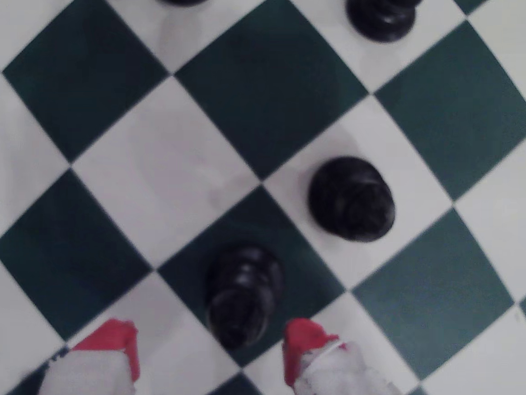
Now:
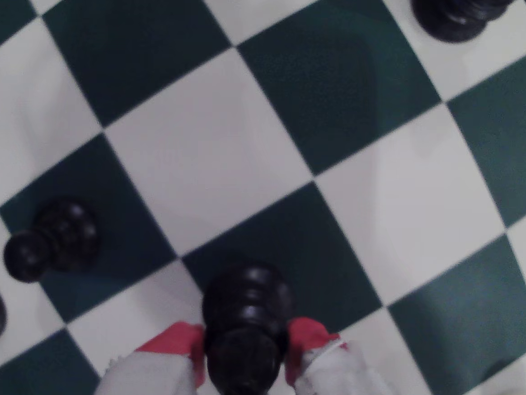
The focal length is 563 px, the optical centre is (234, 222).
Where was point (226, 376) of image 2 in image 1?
on the gripper
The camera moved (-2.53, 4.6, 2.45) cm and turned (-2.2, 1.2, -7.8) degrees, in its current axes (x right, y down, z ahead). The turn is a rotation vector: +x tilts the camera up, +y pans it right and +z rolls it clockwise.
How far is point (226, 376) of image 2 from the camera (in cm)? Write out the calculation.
Match in image 1: it moves with the camera, so can't triangulate
Estimated depth ≈ 10.3 cm
